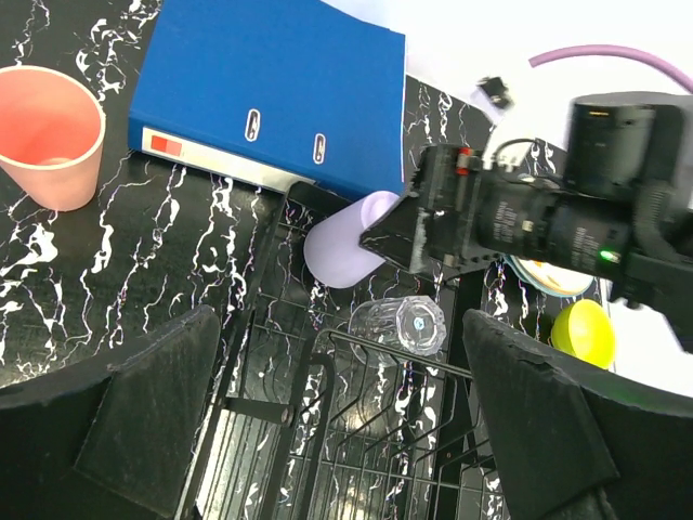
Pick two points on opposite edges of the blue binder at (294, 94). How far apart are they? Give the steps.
Real span ~ 32.7 cm
Endpoints: (138, 79), (403, 106)
Span in pixels = sqrt((403 - 138)**2 + (106 - 79)**2) = 266 px
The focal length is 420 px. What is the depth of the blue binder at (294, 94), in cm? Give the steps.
Depth = focal length * real span / span in pixels = 420 * 32.7 / 266 = 51.6 cm
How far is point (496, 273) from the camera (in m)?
0.678
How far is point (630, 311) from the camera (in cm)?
82.3
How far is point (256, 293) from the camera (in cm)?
48.3
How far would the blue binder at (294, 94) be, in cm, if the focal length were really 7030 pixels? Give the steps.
Depth = focal length * real span / span in pixels = 7030 * 32.7 / 266 = 864.2 cm
